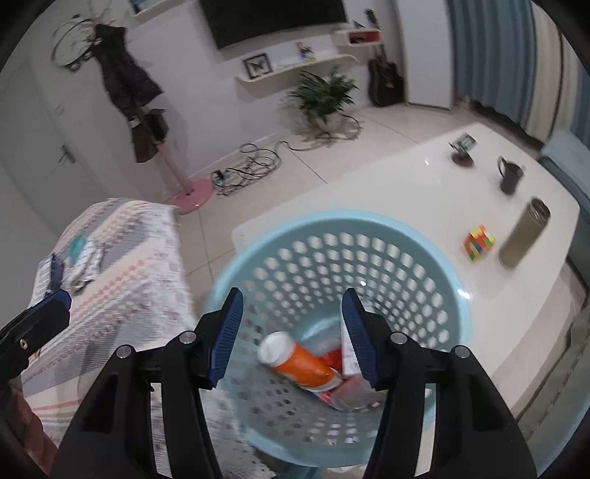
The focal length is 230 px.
Q: Find the distance between the point at 237,237 and the point at 330,349. Use inches. Number only.
A: 16.9
Q: whether the point at 112,328 is farther from the viewer than the point at 399,136
Write 1 for yes and 0 for no.
A: 0
Q: Please report how much more distance separates the camera from the point at 371,152 than from the point at 330,349. Use inches. Number only.
A: 43.3
